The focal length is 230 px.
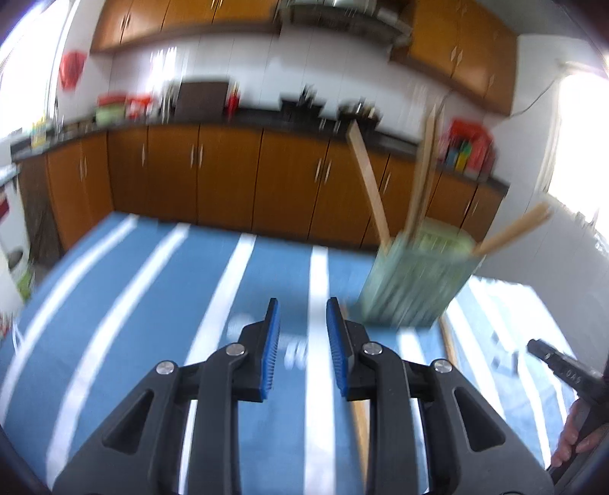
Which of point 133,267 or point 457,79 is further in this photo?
point 457,79

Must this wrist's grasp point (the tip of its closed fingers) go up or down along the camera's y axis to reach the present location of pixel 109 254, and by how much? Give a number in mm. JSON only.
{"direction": "up", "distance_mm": 25}

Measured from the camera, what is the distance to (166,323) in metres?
0.235

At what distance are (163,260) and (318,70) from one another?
5.653 ft

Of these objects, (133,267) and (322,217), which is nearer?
(133,267)

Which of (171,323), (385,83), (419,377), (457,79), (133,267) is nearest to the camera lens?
(419,377)

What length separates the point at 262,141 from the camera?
1.164 metres

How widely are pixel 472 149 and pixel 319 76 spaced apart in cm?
132.1

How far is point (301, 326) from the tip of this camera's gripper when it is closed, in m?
0.163

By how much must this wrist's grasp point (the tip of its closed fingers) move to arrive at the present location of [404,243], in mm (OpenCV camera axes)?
(99, -40, 85)

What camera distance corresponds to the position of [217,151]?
1174 millimetres

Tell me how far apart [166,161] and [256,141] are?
1.888 ft

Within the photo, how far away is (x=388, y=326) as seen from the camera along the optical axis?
0.294m

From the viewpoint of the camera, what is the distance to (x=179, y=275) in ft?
0.997

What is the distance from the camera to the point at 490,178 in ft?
4.852

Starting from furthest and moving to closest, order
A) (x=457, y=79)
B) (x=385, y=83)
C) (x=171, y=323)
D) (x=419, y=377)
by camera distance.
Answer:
(x=385, y=83), (x=457, y=79), (x=171, y=323), (x=419, y=377)

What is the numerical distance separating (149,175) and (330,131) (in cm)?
116.0

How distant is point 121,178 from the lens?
1195 mm

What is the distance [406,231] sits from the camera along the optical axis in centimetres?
21.0

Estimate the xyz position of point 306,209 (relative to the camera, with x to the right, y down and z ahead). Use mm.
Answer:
(19, -236, 1407)

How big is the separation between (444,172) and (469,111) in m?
0.984

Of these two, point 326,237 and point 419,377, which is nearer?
point 419,377

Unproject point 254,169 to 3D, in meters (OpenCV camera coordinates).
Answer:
(-0.279, -0.447, 1.250)

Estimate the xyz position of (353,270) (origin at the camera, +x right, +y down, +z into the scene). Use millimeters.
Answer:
(86, 39, 397)

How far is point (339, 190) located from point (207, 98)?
1.210 metres

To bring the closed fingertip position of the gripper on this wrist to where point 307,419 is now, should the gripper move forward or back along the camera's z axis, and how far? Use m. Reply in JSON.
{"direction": "forward", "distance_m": 0.051}

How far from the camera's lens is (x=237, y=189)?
1.315 meters
